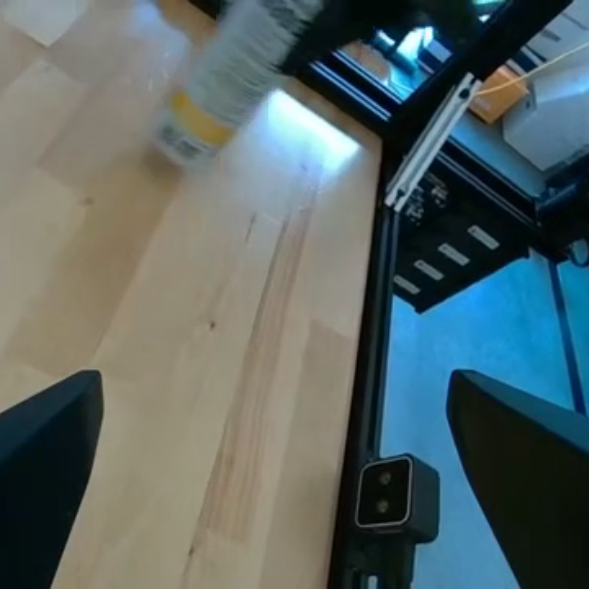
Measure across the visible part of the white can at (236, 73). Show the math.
Actual span ≈ 5.1 cm
Endpoints: (205, 52), (266, 93)
Span in the image = √((266 − 205)² + (93 − 52)²) = 73 px
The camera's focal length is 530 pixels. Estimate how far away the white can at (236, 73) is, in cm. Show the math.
Distance from the camera = focal length × actual span ÷ span in the image = 530 × 5.1 ÷ 73 = 37.0 cm
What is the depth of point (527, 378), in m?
2.01
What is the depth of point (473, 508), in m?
1.55
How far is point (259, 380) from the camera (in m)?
0.37
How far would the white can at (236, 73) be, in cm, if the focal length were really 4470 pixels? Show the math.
Distance from the camera = focal length × actual span ÷ span in the image = 4470 × 5.1 ÷ 73 = 312.3 cm
